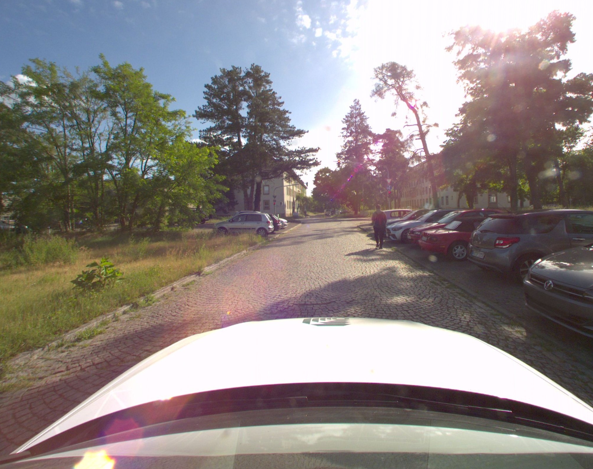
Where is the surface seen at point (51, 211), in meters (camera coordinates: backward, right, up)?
(-16.54, -13.04, 1.27)

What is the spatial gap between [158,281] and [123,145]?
471 inches

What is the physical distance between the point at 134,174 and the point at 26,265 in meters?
6.39

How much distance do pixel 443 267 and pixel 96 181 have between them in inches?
683

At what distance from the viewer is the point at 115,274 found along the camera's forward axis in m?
5.76

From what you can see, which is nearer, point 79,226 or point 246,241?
point 246,241

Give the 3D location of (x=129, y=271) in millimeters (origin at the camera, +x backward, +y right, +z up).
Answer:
(-6947, -3738, -792)

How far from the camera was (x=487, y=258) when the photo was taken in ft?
18.8

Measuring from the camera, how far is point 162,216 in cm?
1716

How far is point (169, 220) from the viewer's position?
55.4 feet

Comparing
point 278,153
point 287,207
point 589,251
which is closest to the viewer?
point 589,251

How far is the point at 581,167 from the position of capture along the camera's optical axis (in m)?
68.6

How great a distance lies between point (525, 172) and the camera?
17140 millimetres

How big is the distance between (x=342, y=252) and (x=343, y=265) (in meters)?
2.55

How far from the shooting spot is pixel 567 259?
350 cm

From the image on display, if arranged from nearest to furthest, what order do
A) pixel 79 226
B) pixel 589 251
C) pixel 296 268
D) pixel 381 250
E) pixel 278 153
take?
1. pixel 589 251
2. pixel 296 268
3. pixel 381 250
4. pixel 79 226
5. pixel 278 153

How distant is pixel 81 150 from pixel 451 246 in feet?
58.7

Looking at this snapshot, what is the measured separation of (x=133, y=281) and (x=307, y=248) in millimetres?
6350

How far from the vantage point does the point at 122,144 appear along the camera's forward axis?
15.3 m

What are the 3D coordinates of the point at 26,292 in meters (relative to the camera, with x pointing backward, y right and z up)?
(-6.30, -5.30, -1.09)

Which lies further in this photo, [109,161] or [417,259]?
[109,161]

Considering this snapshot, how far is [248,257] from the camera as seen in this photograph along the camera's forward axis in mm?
10249

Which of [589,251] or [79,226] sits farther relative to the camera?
[79,226]
